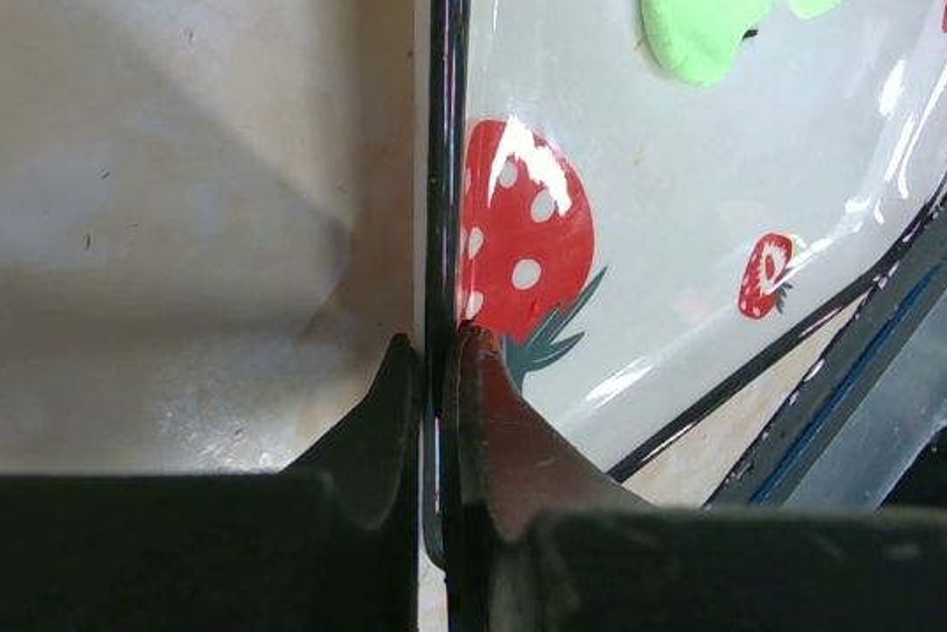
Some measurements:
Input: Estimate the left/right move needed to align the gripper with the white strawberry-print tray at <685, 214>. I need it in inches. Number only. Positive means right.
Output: 2.5
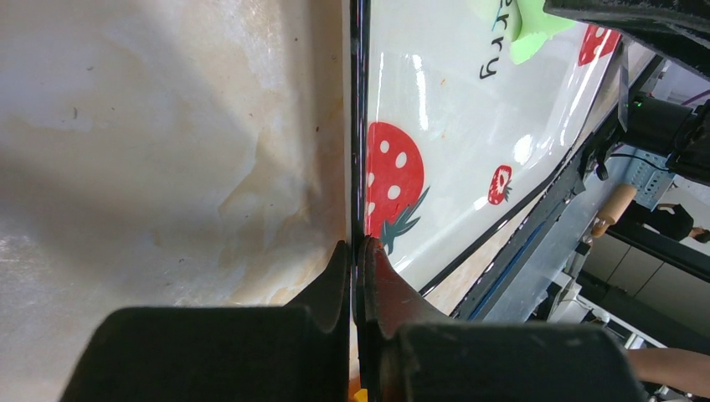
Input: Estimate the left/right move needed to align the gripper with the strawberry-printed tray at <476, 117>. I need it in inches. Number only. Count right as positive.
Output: 2.4
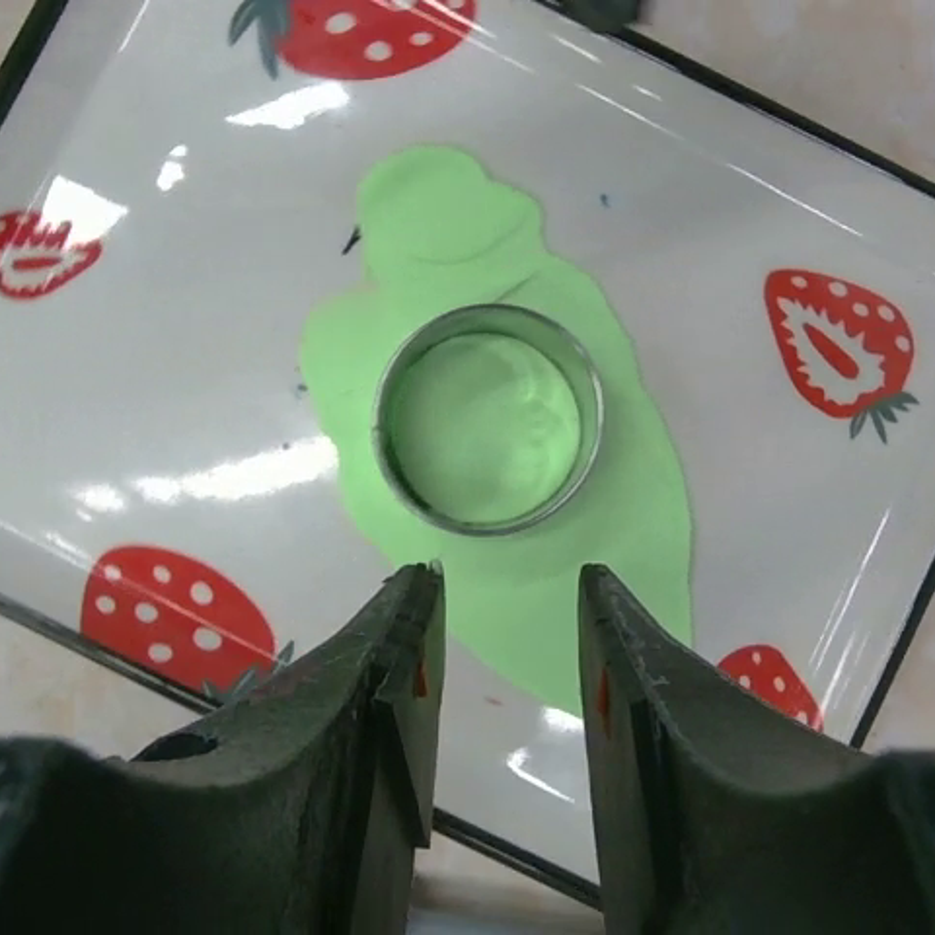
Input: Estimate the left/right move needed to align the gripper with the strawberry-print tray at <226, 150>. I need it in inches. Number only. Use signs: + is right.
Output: -4.0
